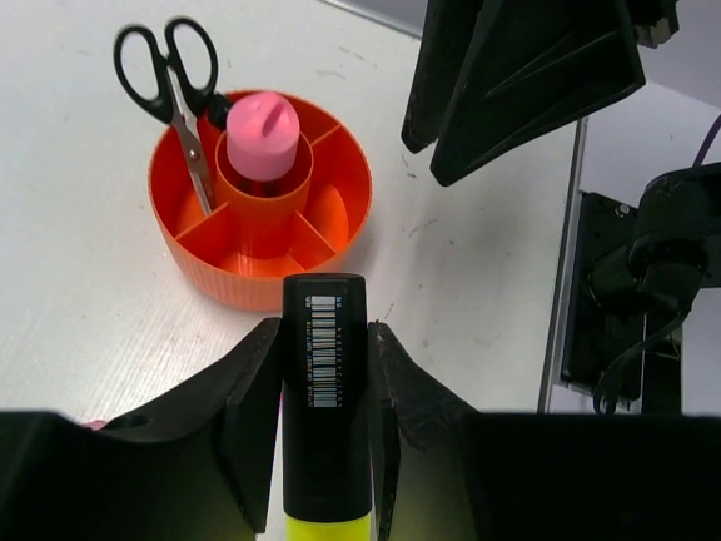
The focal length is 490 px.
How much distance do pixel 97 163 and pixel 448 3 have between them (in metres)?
0.334

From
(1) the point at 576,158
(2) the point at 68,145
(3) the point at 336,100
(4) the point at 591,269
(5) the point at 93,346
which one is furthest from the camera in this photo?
(1) the point at 576,158

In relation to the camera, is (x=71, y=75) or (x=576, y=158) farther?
(x=576, y=158)

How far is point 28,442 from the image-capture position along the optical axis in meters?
0.033

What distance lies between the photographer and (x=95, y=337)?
0.359m

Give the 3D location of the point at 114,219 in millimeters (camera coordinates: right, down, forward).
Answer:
(-202, -42, 395)

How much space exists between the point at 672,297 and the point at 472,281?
15.2cm

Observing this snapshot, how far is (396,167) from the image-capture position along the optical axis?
1.553 feet

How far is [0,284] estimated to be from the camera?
35.8cm

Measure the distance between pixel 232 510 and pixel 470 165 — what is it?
0.161 meters

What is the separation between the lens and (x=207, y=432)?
6.8 centimetres

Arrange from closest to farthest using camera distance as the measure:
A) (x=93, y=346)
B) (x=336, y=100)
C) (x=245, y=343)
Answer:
(x=245, y=343) < (x=93, y=346) < (x=336, y=100)

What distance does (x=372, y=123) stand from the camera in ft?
1.597

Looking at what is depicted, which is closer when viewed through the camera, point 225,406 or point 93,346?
point 225,406

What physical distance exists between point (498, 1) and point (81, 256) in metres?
0.350

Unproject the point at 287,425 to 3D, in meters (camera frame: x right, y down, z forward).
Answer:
(-0.021, 0.045, 0.143)

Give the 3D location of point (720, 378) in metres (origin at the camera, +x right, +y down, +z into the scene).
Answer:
(0.335, 0.101, 0.463)

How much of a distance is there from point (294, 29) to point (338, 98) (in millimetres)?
96

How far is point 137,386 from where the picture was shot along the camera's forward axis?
35.2 cm

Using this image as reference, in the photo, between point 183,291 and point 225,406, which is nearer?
point 225,406

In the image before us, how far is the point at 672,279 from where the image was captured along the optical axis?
0.354 metres

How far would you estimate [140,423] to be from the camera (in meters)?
0.070

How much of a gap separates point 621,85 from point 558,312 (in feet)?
0.989
